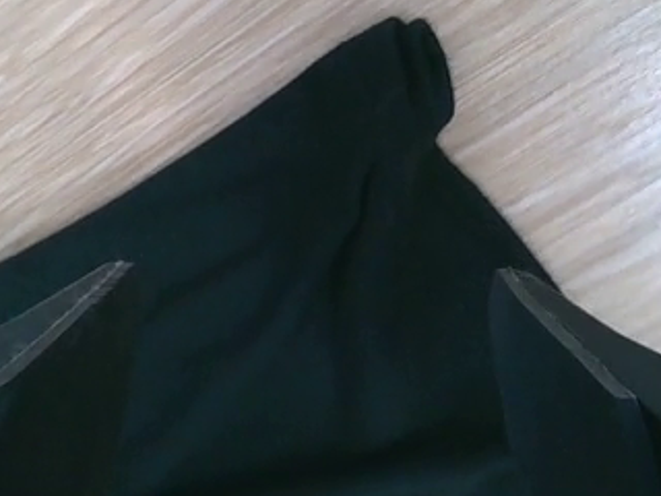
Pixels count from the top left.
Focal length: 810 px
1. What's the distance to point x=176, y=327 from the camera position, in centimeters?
Its depth is about 25.8 centimeters.
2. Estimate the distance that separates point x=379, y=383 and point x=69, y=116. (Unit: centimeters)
It comes to 12.9 centimeters.
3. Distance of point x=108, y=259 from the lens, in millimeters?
Close to 260 millimeters.
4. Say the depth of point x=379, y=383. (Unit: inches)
It's roughly 9.8 inches from the lens.
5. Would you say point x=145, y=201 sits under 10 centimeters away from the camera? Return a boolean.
false
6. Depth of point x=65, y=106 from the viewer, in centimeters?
Maybe 25.6 centimeters.
